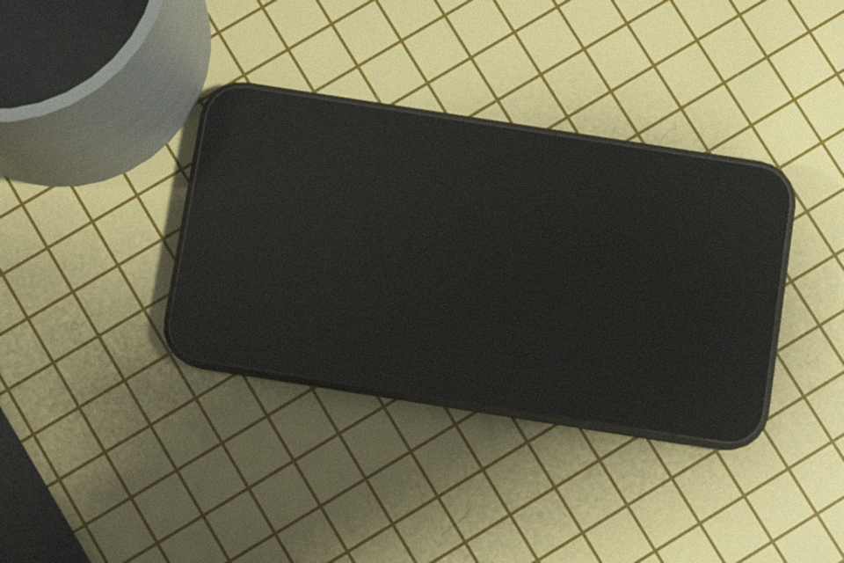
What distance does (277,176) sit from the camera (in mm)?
453

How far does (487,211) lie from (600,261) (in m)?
0.03

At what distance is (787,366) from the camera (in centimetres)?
45.5

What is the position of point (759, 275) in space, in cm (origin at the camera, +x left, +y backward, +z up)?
(-8.8, -45.0, 0.1)

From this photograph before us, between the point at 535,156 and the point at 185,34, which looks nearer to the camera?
the point at 185,34

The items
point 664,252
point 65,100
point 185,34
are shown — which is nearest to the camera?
point 65,100

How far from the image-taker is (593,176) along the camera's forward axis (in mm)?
453

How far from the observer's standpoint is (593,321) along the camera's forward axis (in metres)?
0.45

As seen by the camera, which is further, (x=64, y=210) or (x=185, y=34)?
(x=64, y=210)

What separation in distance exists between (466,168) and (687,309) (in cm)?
6.8

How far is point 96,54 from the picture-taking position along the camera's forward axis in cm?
46.2

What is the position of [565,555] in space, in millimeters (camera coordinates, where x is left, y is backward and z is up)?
(-37, -448, -71)

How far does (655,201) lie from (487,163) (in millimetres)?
45

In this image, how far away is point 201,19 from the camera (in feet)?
1.47

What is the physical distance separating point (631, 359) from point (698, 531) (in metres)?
0.05

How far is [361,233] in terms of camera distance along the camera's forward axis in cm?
45.1

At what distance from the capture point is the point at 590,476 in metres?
0.45
